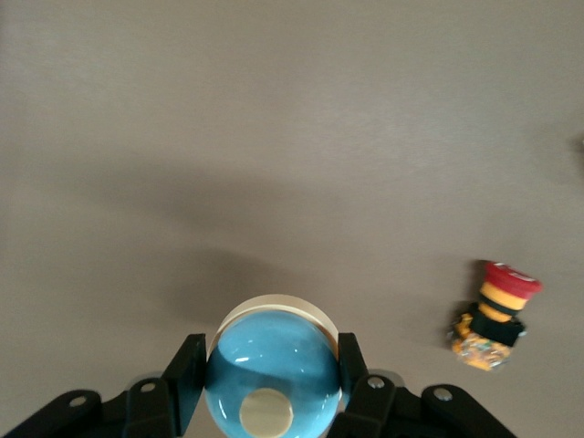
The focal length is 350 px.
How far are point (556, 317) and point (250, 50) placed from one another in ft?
1.031

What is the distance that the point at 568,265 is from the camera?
27.1cm

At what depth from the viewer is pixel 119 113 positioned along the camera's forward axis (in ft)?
0.882

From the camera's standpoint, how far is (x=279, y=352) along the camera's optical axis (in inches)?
5.20

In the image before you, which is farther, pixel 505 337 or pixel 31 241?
pixel 31 241

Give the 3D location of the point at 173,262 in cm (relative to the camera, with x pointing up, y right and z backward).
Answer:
(-3.4, -9.7, -28.5)

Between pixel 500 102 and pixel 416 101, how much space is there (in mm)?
61

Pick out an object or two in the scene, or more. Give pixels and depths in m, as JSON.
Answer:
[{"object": "blue dome bell", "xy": [271, 374], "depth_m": 0.129}]

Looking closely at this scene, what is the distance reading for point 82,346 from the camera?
0.299 meters

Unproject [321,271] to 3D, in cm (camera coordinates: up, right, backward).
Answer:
(-4.0, 2.2, -28.0)

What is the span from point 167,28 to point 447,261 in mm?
275

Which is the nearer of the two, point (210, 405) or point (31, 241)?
point (210, 405)

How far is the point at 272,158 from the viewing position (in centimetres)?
26.9

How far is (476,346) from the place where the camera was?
25.6 cm

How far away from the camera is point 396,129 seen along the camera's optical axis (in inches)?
10.32

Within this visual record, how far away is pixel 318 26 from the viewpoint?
0.832ft

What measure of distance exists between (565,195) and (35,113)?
0.410 m

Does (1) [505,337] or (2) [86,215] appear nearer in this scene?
(1) [505,337]
